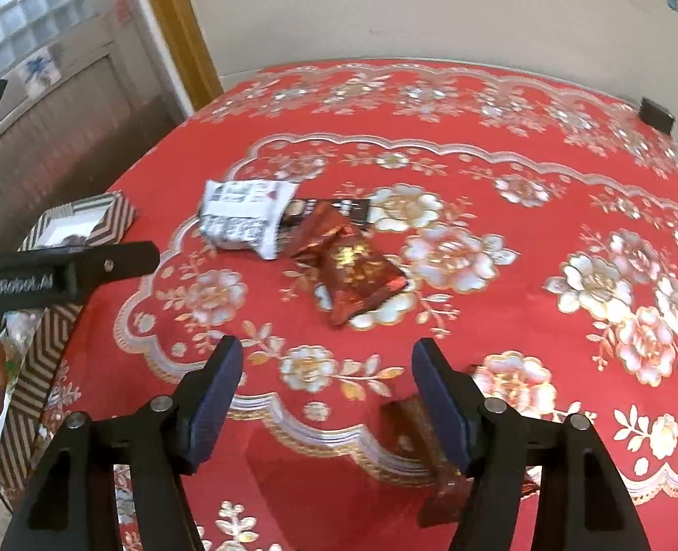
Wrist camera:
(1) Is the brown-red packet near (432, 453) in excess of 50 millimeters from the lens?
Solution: Yes
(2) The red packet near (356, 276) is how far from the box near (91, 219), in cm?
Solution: Approx. 36.0 centimeters
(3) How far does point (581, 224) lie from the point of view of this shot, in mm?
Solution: Approx. 192 millimeters
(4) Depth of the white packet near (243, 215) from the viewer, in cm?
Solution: Approx. 21.6 centimeters
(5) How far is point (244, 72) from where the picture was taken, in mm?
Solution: Approx. 620 millimeters
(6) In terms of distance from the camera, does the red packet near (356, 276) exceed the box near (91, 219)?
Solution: No
